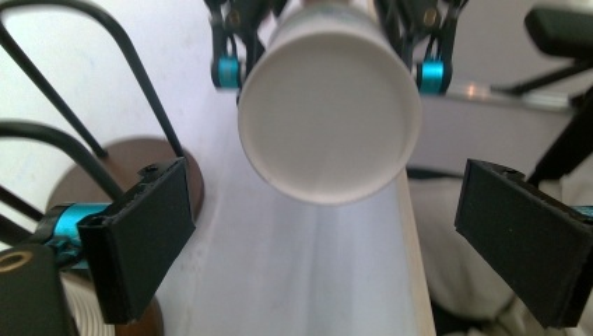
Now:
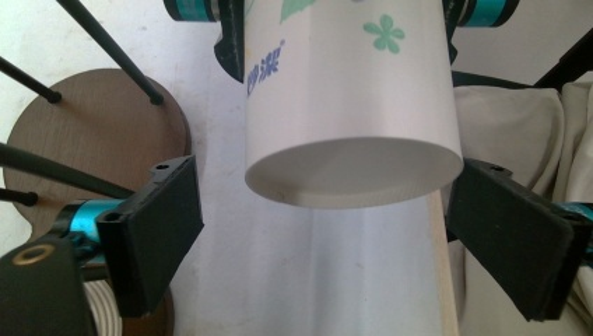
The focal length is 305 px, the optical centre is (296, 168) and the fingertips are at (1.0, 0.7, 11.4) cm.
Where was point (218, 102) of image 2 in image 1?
[230, 167]
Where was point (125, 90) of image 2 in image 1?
[158, 152]
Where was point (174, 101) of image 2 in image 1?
[195, 163]
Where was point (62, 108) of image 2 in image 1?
[105, 163]
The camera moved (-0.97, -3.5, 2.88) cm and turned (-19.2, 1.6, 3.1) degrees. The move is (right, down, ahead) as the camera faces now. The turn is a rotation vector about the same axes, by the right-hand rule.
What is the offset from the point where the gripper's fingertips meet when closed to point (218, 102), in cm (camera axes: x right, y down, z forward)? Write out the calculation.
Same point in image 1: (230, 167)
Lens distortion: small
Corrected for the turn = (230, 167) rotated by (19.2, -1.6, -3.1) degrees = (214, 65)
Shift in y = 65 - 102 = -37 px
Pixels from centre = 65 - 168 = -103 px
Depth = (focal length * move down - pixels from centre * move ahead) / shift = (305 * (-3.5) - (-103) * 2.88) / (-37) = (-1067.5 - (-296.64)) / (-37) = -770.86 / (-37) = 20.8 cm
Right of the camera = (x - centre x) * depth / focal length = (218 - 296) * 20.8 / 305 = -5.3 cm
Down from the camera = (y - centre y) * depth / focal length = (102 - 168) * 20.8 / 305 = -4.5 cm
From the fingertips = (right, down, depth) - fingertips = (-5.3, -4.5, 20.8) - (1.0, 0.7, 11.4) = (-6.3, -5.2, 9.4) cm
Between the fingers? no
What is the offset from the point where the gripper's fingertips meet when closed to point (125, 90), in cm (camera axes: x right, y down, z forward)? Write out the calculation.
Same point in image 1: (158, 152)
Lens distortion: small
Corrected for the turn = (158, 152) rotated by (19.2, -1.6, -3.1) degrees = (133, 51)
Shift in y = 51 - 90 = -39 px
Pixels from centre = 51 - 168 = -117 px
Depth = (focal length * move down - pixels from centre * move ahead) / shift = (305 * (-3.5) - (-117) * 2.88) / (-39) = (-1067.5 - (-336.96)) / (-39) = -730.54 / (-39) = 18.7 cm
Right of the camera ≈ -10.6 cm
Down from the camera ≈ -4.8 cm
From the fingertips = (right, down, depth) - fingertips = (-10.6, -4.8, 18.7) - (1.0, 0.7, 11.4) = (-11.6, -5.5, 7.3) cm
Between the fingers? no
